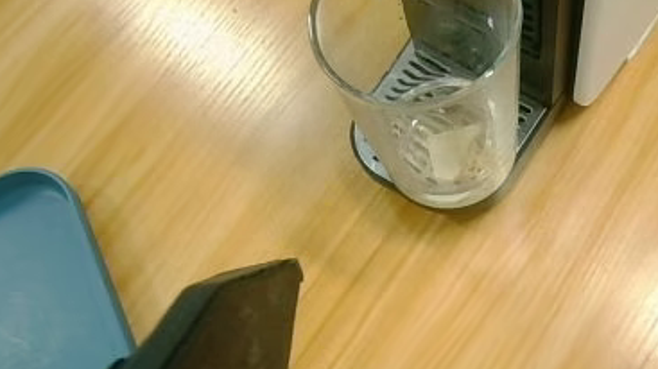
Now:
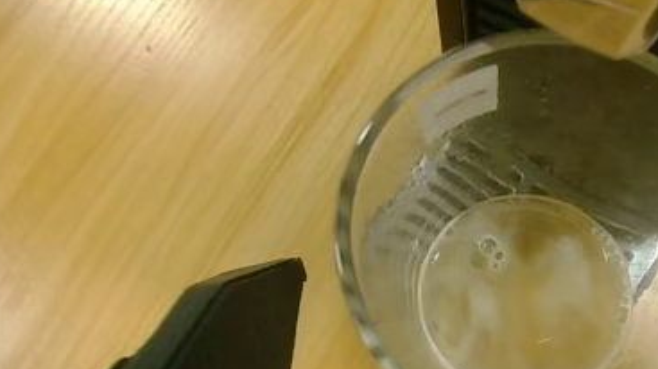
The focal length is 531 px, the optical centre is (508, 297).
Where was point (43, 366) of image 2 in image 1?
[152, 192]
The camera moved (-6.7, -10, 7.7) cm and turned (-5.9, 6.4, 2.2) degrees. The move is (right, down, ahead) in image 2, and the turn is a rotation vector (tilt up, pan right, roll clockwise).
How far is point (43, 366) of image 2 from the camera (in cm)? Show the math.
Match in image 1: (152, 192)
Lens distortion: small
Without the rotation = (152, 192) rotated by (5.9, -6.4, -2.2) degrees = (42, 138)
Disparity in y = 138 − 366 = -228 px
Pixels from centre = 138 − 297 = -159 px
Depth = (focal length × move down − pixels from centre × move ahead) / disparity = (531 × (-10) − (-159) × 7.7) / (-228) = (-5310 − (-1224.3)) / (-228) = -4085.7 / (-228) = 17.9 cm
